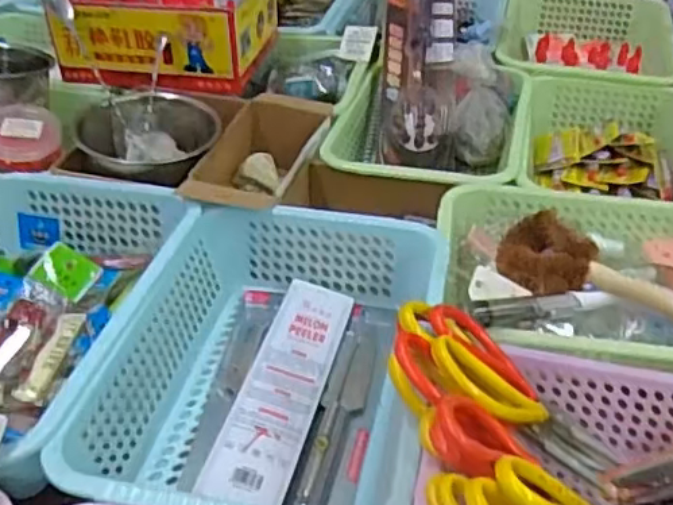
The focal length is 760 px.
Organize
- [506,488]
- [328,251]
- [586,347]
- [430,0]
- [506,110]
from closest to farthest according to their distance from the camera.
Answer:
[506,488], [586,347], [328,251], [506,110], [430,0]

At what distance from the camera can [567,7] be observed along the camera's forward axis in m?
1.30

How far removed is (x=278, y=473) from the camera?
57.7 centimetres

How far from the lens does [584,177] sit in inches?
36.51

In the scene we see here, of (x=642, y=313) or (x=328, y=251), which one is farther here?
(x=328, y=251)

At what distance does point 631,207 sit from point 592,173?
0.497ft

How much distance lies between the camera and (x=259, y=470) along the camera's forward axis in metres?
0.57

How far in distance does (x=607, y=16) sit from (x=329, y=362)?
3.030 ft

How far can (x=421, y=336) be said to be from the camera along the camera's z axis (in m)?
0.53

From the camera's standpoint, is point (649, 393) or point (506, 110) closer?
point (649, 393)

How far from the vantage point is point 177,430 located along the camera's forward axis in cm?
63.6

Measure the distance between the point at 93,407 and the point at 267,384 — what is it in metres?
0.14

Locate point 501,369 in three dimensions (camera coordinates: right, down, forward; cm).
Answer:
(12.8, 9.1, 58.6)

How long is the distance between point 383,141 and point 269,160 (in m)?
0.16

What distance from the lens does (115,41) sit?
95.6cm

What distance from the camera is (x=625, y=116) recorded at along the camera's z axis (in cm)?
103.5

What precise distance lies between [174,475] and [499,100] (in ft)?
2.04

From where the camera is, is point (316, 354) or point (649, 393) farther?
point (316, 354)

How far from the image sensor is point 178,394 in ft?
2.16

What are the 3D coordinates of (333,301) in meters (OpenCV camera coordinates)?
(-0.003, 0.048, 0.744)

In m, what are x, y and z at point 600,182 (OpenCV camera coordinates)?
(0.323, -0.085, 0.918)

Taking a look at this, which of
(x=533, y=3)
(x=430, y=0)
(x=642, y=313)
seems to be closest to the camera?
(x=642, y=313)

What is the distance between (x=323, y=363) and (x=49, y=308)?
24.9 cm
